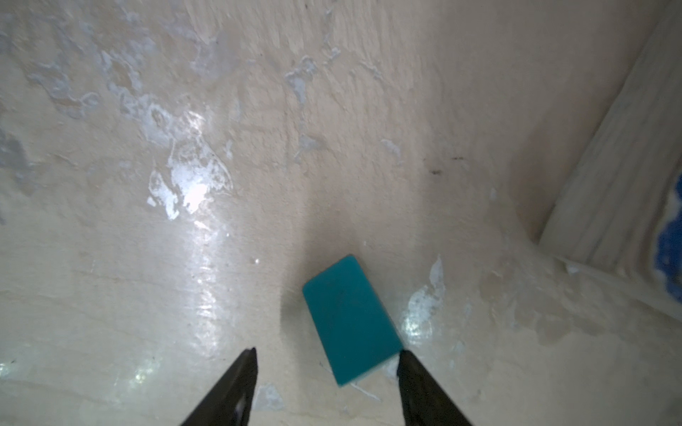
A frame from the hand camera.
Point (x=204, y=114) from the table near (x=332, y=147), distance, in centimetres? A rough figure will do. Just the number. 6
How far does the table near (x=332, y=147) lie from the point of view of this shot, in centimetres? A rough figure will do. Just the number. 11
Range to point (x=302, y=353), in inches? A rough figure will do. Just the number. 5
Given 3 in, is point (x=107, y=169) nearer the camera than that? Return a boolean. False
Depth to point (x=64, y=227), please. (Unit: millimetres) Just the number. 106
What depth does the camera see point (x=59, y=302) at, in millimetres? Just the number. 111
